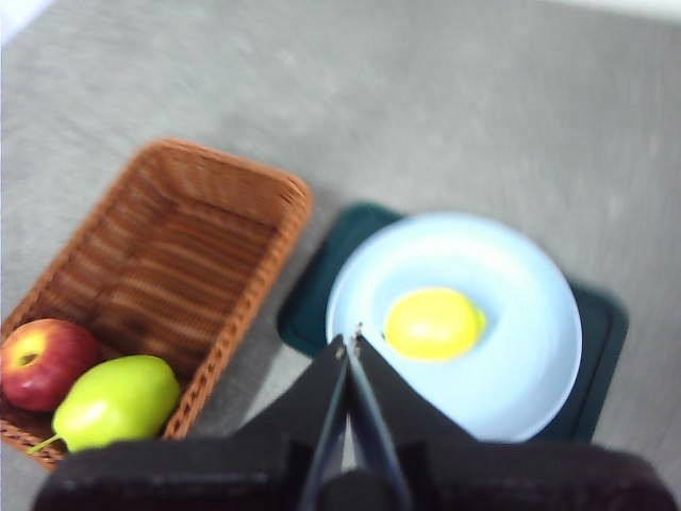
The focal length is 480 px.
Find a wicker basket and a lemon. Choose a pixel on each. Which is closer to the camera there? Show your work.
Wicker basket: pixel (168, 270), depth: about 42.3 cm
Lemon: pixel (433, 324), depth: about 34.9 cm
Depths: 34.9 < 42.3
Answer: lemon
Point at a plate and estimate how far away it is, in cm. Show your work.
Location: (502, 389)
Edges: (360, 245), (572, 383)
Size in the image = sqrt((572 - 360)^2 + (383 - 245)^2) = 253 px
Physical size: about 18.2 cm
Distance = focal length * physical size / size in the image = 480 * 18.2 / 253 = 34.5 cm
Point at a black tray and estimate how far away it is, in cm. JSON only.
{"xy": [301, 322], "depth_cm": 39.0}
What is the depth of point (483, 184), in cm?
46.4
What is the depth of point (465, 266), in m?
0.384
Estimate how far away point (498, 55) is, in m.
0.517
